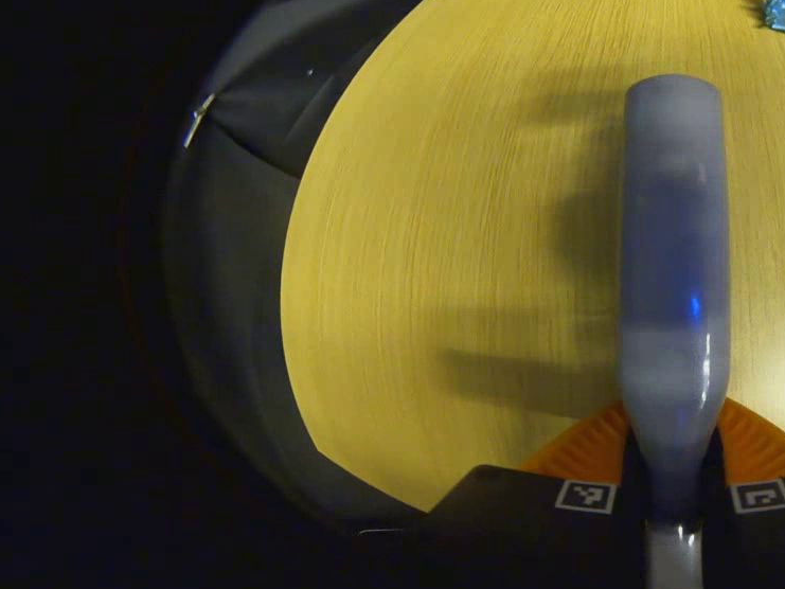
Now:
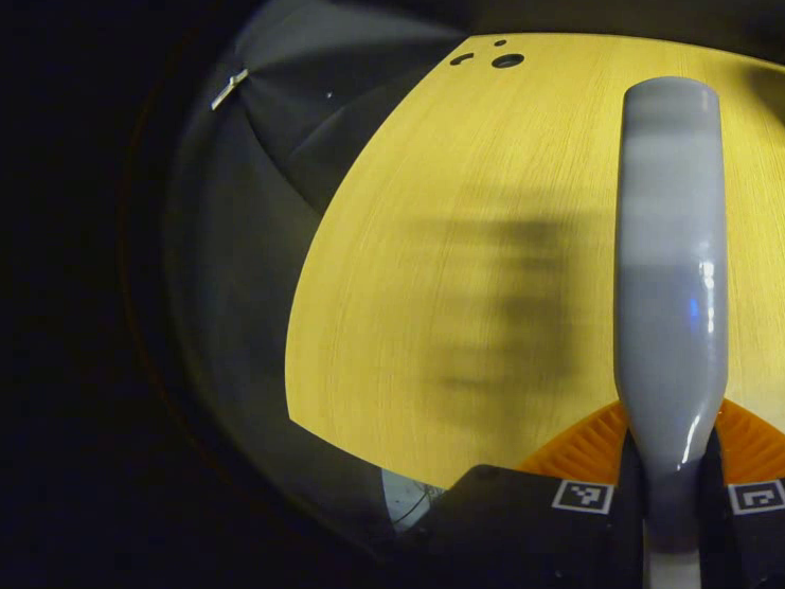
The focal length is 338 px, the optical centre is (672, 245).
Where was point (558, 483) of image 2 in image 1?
on the gripper
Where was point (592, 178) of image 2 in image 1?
hidden
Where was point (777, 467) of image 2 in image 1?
on the gripper
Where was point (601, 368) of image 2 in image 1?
hidden
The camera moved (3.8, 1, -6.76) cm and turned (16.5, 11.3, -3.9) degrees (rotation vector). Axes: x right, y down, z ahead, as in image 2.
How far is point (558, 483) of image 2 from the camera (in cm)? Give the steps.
Same point in image 1: it moves with the camera, so can't triangulate
Estimated depth ≈ 6.4 cm
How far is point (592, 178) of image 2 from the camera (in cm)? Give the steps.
Same point in image 1: hidden, so can't triangulate
Estimated depth ≈ 33.1 cm
